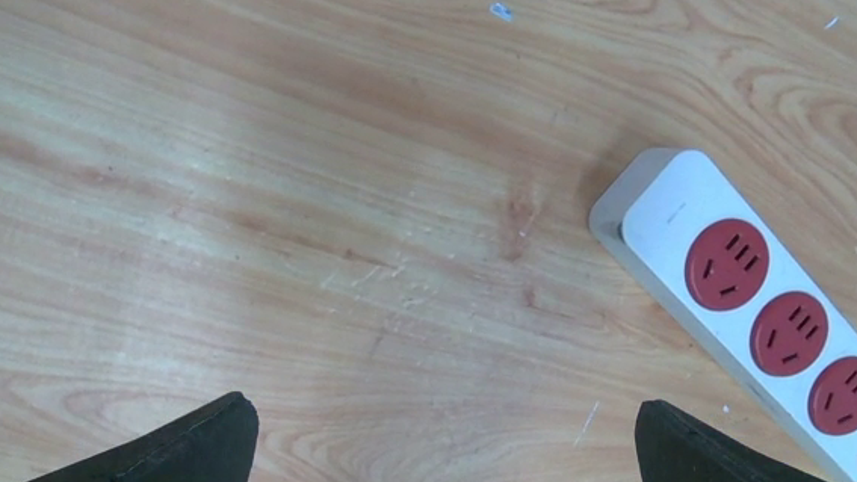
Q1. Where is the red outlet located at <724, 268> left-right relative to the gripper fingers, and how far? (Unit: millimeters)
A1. Right by 106 millimeters

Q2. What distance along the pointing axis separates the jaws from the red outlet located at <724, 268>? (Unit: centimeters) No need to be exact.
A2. 10 centimeters

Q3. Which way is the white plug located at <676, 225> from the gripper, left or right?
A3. Right

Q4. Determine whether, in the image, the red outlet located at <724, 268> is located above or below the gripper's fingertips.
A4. Above

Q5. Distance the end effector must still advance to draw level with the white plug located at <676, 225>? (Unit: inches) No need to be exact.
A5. 4 inches

